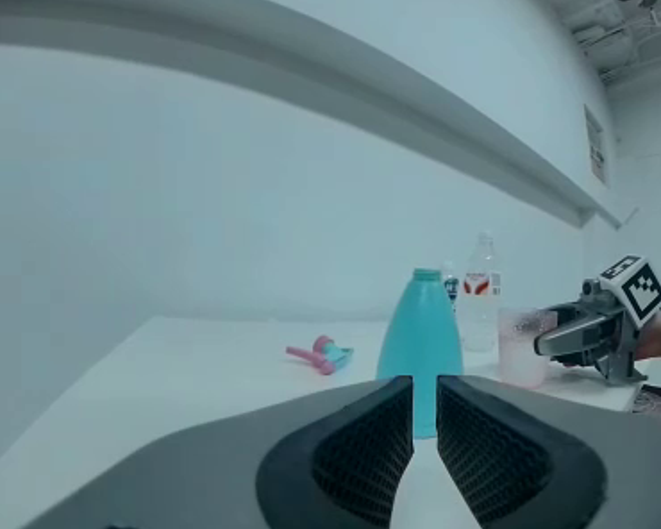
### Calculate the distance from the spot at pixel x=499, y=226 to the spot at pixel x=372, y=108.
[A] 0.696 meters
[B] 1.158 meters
[A]

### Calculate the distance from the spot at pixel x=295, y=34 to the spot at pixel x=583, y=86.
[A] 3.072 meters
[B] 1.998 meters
[B]

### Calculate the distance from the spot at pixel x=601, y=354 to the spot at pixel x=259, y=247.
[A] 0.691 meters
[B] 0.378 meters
[A]

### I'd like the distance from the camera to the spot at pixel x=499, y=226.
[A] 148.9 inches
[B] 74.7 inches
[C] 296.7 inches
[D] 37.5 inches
[D]

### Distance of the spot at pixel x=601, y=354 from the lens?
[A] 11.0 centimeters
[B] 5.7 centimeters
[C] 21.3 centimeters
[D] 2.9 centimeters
[C]

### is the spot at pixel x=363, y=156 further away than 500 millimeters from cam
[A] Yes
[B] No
[A]

